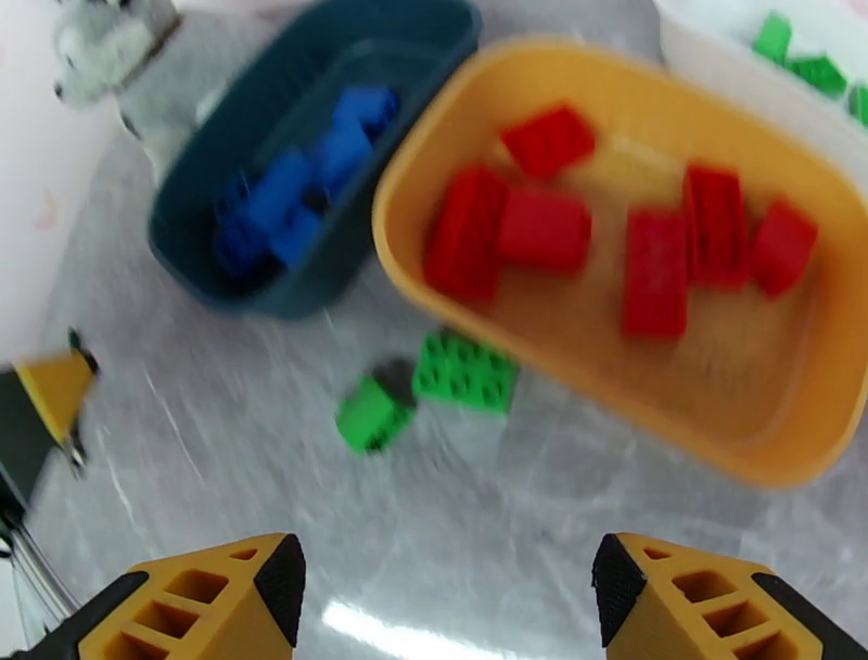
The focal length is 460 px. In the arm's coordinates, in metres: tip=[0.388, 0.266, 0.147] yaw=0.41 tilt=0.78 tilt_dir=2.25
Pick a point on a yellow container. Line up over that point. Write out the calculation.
Yellow container: at (760, 435)
Spot straight below the gripper: (521, 500)
Gap right in the picture ≈ 0.129 m
Gap up in the picture ≈ 0.020 m
Picture right, in the arm's axes = (cos(yaw), sin(yaw)) = (cos(0.41), sin(0.41)) = (0.917, 0.399)
Picture up, in the arm's axes = (-sin(yaw), cos(yaw)) = (-0.399, 0.917)
Move = gap right · picture right + gap up · picture up = 0.129 · (0.917, 0.399) + 0.020 · (-0.399, 0.917) = (0.110, 0.070) m
Target = tip + move = (0.388, 0.266) + (0.110, 0.070) = (0.498, 0.336) m
Distance to move = √(0.110² + 0.070²) = 0.130 m
Lined up before the move (within 0.02 m)? 0.130 ≥ 0.02, so no
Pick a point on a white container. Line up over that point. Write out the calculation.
White container: at (704, 64)
Spot straight below the gripper: (521, 500)
Gap right in the picture ≈ 0.138 m
Gap up in the picture ≈ 0.232 m
Picture right, in the arm's axes = (cos(yaw), sin(yaw)) = (cos(0.41), sin(0.41)) = (0.917, 0.399)
Picture up, in the arm's axes = (-sin(yaw), cos(yaw)) = (-0.399, 0.917)
Move = gap right · picture right + gap up · picture up = 0.138 · (0.917, 0.399) + 0.232 · (-0.399, 0.917) = (0.034, 0.268) m
Target = tip + move = (0.388, 0.266) + (0.034, 0.268) = (0.422, 0.534) m
Distance to move = √(0.034² + 0.268²) = 0.270 m
Lined up before the move (within 0.02 m)? 0.270 ≥ 0.02, so no
